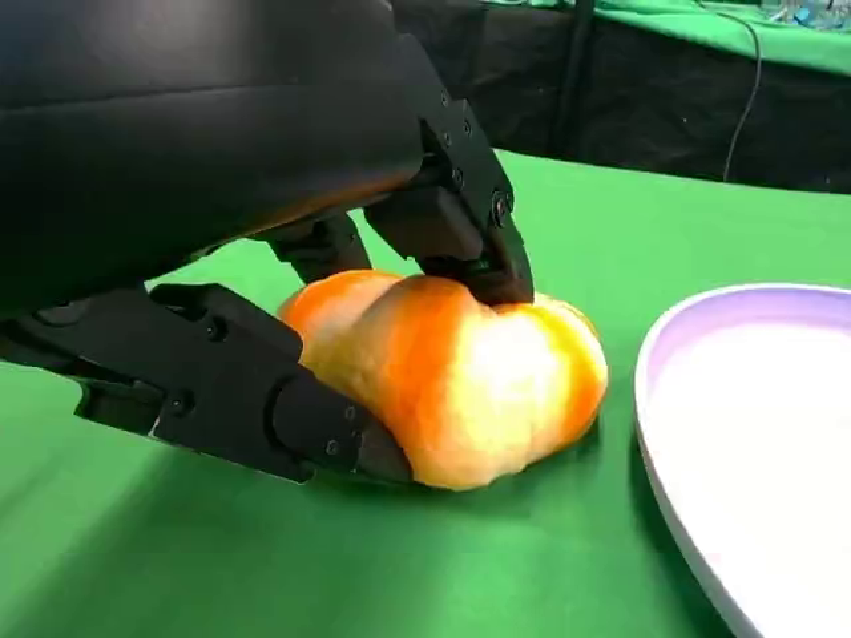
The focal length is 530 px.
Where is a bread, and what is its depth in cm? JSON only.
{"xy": [452, 378], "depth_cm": 12.2}
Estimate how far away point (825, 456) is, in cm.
16.6
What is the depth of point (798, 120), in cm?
67.8
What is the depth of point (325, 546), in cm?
13.3
